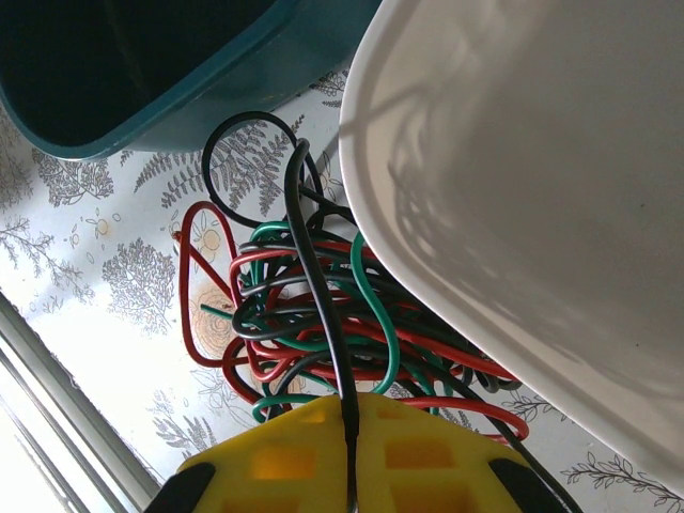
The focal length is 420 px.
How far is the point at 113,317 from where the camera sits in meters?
0.247

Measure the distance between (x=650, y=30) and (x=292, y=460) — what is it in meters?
0.166

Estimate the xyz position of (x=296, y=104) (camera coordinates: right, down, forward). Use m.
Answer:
(-0.022, -0.068, 0.187)

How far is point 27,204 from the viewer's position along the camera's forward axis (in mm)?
269

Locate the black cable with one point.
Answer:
[315,279]

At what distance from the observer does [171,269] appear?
0.225 meters

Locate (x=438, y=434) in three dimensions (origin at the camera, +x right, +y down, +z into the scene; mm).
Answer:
(16, 31, 71)

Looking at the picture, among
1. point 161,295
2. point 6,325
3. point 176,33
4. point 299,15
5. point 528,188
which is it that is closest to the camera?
point 299,15

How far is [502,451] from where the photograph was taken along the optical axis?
0.065m

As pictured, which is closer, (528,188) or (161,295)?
(528,188)

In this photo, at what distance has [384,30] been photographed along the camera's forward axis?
10.4 cm

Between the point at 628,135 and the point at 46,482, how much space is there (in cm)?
39.6

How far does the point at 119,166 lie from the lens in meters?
0.233

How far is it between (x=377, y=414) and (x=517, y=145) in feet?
0.384

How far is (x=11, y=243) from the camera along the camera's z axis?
0.918 ft

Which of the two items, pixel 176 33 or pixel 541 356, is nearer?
pixel 541 356

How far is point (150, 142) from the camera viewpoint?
0.517 ft

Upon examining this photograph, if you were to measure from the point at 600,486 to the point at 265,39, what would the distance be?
0.190 metres
